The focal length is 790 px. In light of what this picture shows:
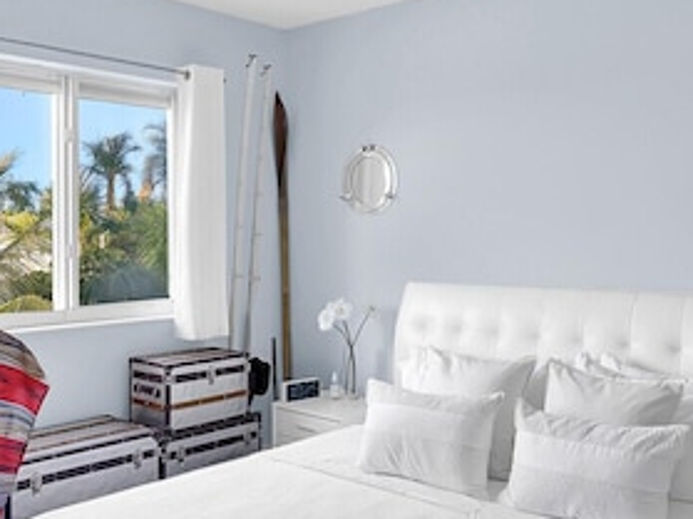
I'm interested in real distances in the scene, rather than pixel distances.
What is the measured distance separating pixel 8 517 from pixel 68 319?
951 mm

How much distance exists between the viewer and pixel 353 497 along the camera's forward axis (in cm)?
252

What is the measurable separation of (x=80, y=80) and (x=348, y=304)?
173 centimetres

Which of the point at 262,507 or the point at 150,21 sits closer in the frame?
the point at 262,507

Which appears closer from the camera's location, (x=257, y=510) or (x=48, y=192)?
(x=257, y=510)

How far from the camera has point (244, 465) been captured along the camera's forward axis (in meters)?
2.86

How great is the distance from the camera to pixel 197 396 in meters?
3.86

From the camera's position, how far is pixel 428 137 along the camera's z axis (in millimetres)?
3861

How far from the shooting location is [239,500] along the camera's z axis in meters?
2.50

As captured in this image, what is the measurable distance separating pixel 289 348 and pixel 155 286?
2.75ft

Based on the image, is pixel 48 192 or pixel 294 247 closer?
pixel 48 192

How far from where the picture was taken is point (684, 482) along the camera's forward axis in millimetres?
2418

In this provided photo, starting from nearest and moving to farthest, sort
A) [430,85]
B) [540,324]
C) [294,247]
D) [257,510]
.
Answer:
[257,510] < [540,324] < [430,85] < [294,247]

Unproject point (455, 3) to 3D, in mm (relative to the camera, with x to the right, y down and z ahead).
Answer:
(527, -1227, 3728)

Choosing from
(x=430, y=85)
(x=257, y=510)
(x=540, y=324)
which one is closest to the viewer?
(x=257, y=510)

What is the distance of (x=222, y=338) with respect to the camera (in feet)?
14.1

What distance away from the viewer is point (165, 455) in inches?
145

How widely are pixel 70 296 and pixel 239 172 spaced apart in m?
1.12

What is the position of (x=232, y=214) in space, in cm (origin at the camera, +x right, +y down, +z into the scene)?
(-62, -25, 436)

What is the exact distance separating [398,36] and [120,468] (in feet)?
7.96

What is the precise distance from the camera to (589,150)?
129 inches

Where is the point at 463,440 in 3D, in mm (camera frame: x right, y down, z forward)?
(391, 599, 2622)

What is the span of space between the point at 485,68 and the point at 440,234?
0.82 metres
